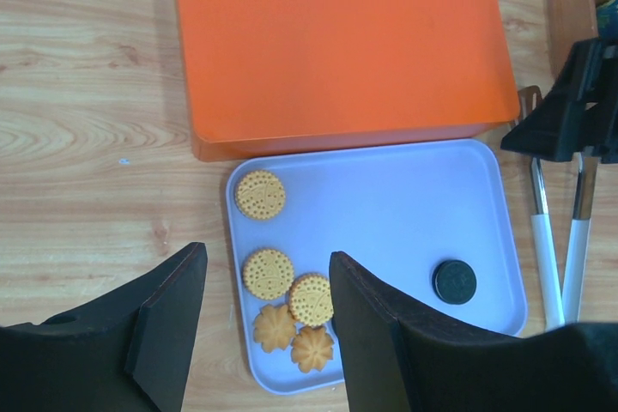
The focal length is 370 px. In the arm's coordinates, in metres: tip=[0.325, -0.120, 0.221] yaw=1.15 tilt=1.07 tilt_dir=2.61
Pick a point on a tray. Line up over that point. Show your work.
Tray: pixel (402, 205)
Going straight down, the gripper lands at: (223, 268)
Offset right in the picture ≈ 0.187 m
Offset up in the picture ≈ 0.070 m
Picture right, in the arm's axes = (cos(yaw), sin(yaw)) = (cos(1.15), sin(1.15)) = (0.408, 0.913)
Picture up, in the arm's axes = (-sin(yaw), cos(yaw)) = (-0.913, 0.408)
Move = offset right × picture right + offset up × picture up = 0.187 × (0.408, 0.913) + 0.070 × (-0.913, 0.408) = (0.012, 0.199) m
New position = tip + move = (0.325, -0.120) + (0.012, 0.199) = (0.337, 0.079) m
Length of the move = √(0.012² + 0.199²) = 0.199 m
Lined up before moving (within 0.02 m)? 0.199 ≥ 0.02, so no
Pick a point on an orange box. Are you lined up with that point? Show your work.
Orange box: pixel (321, 75)
Going straight down, the gripper lands at: (223, 268)
Offset right in the picture ≈ 0.071 m
Offset up in the picture ≈ 0.164 m
Picture right, in the arm's axes = (cos(yaw), sin(yaw)) = (cos(1.15), sin(1.15)) = (0.408, 0.913)
Picture up, in the arm's axes = (-sin(yaw), cos(yaw)) = (-0.913, 0.408)
Move = offset right × picture right + offset up × picture up = 0.071 × (0.408, 0.913) + 0.164 × (-0.913, 0.408) = (-0.121, 0.132) m
New position = tip + move = (0.325, -0.120) + (-0.121, 0.132) = (0.204, 0.012) m
Length of the move = √((-0.121)² + 0.132²) = 0.179 m
Lined up (within 0.02 m)? 0.179 ≥ 0.02, so no
